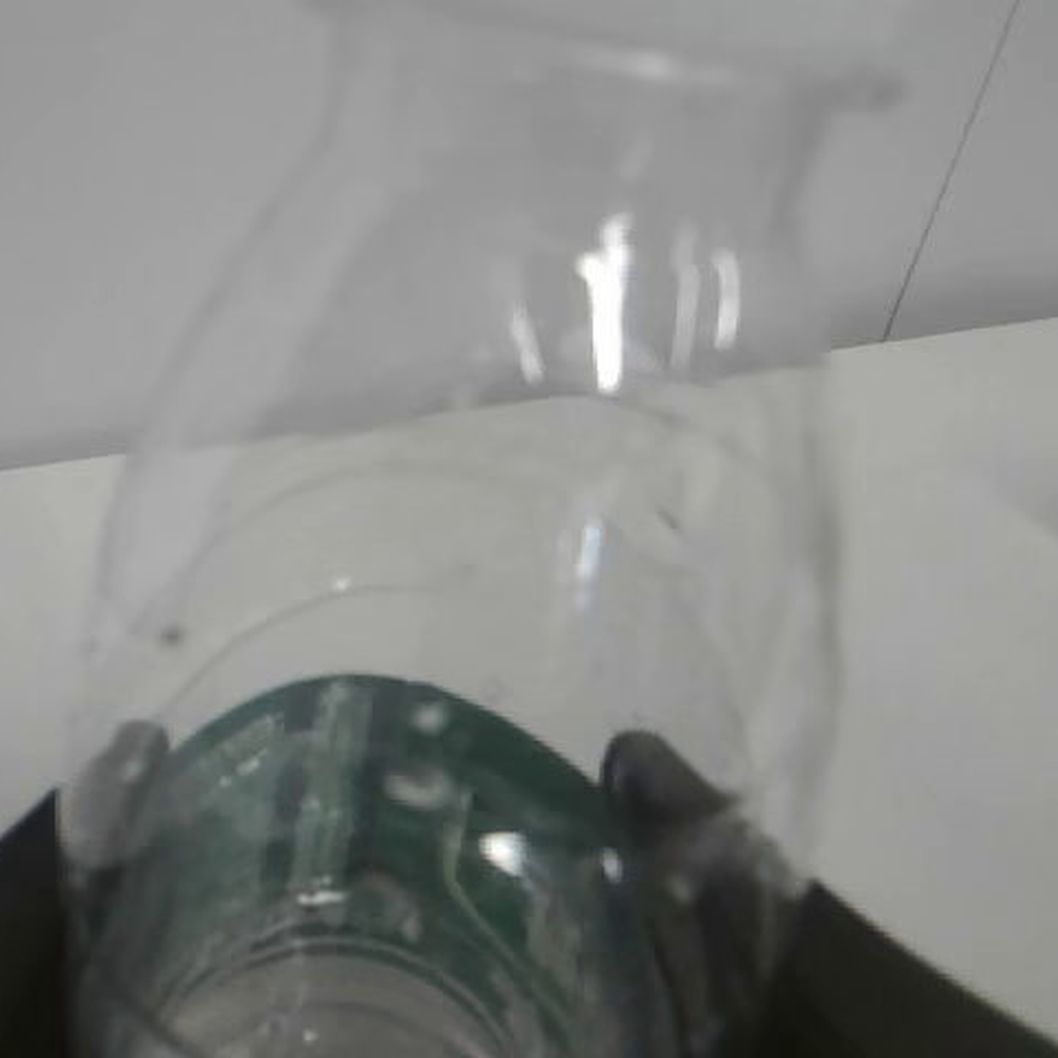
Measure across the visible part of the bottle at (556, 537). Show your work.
Real size ~ 20.1 cm
Edges: (112, 518), (832, 549)
Apparent size = sqrt((832 - 112)**2 + (549 - 518)**2) = 721 px
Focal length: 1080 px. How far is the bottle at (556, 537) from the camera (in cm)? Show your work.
Distance = focal length * real size / apparent size = 1080 * 20.1 / 721 = 30.1 cm
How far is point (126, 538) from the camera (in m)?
0.27
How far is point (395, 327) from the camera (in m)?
0.34
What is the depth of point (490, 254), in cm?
34.6
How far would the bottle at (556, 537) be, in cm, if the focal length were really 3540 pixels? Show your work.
Distance = focal length * real size / apparent size = 3540 * 20.1 / 721 = 98.7 cm
